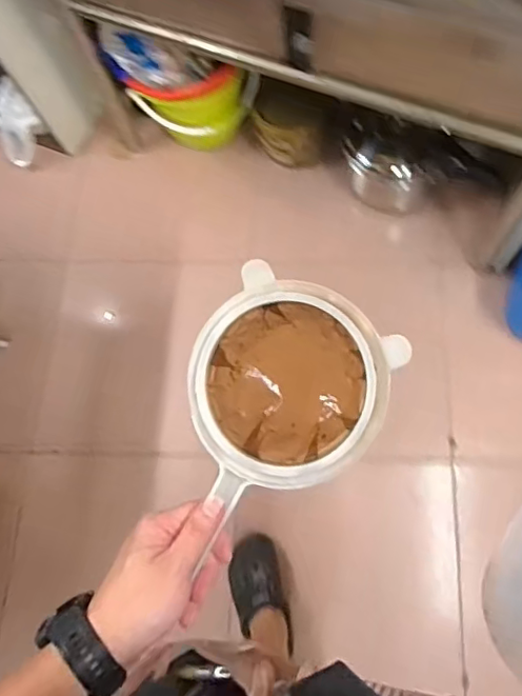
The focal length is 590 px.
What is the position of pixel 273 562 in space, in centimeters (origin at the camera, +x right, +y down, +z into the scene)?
(2.9, 45.1, 131.9)

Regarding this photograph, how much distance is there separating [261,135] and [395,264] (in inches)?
19.59

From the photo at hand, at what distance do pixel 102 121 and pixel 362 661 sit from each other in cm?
147.5

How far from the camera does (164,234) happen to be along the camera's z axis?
173.2 cm

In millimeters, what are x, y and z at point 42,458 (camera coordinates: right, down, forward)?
(-495, 246, 1437)

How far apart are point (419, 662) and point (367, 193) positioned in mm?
1093

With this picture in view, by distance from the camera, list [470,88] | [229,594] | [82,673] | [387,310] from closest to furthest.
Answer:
1. [82,673]
2. [470,88]
3. [229,594]
4. [387,310]

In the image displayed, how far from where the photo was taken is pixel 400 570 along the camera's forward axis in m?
1.358

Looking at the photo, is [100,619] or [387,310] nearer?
[100,619]

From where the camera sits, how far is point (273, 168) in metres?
1.601

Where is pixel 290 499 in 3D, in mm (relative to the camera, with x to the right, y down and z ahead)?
(71, 339, 1390)

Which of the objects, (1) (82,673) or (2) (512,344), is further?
(2) (512,344)

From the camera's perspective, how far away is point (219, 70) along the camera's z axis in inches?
54.33

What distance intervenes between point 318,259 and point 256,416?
3.924ft

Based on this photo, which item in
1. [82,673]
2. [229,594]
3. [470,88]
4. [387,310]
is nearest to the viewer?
[82,673]

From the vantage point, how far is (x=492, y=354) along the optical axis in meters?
1.399

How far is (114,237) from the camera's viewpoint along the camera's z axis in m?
1.742

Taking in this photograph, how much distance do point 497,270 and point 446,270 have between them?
12.7 cm

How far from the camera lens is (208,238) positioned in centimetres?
170.8

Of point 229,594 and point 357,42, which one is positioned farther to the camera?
point 229,594

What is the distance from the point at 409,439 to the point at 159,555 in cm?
104.2

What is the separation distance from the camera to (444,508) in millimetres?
1351

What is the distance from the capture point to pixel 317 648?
134.4cm
